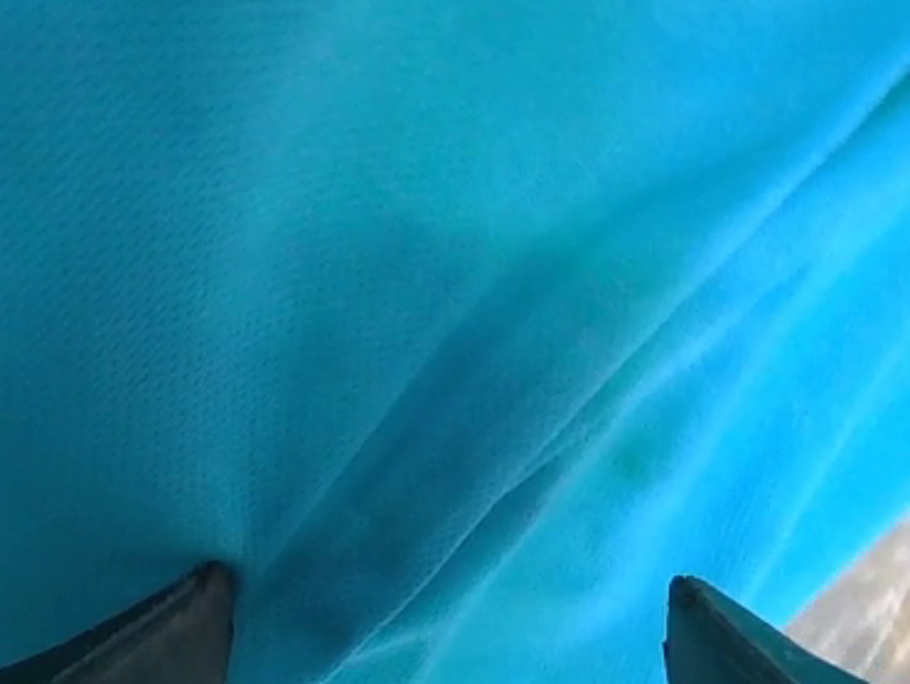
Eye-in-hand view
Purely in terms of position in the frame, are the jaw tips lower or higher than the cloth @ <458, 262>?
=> lower
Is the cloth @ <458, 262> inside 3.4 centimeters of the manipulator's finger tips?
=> no
